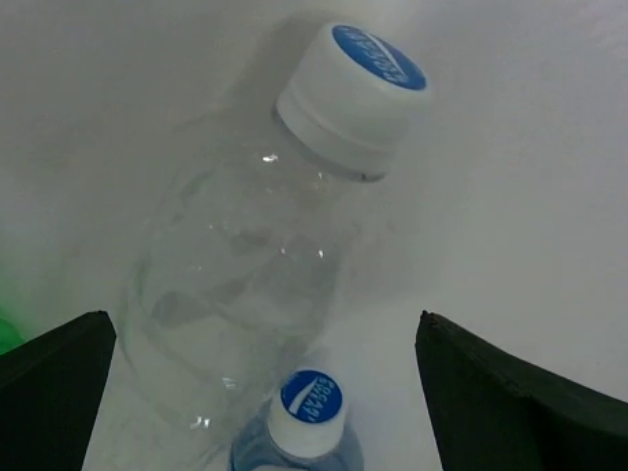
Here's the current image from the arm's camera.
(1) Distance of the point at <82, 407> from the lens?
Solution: around 0.125 m
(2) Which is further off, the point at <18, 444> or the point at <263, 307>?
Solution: the point at <263, 307>
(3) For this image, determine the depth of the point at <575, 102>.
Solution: around 0.155 m
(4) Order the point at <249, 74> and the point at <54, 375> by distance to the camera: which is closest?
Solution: the point at <54, 375>
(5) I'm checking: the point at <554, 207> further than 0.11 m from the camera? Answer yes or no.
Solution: yes
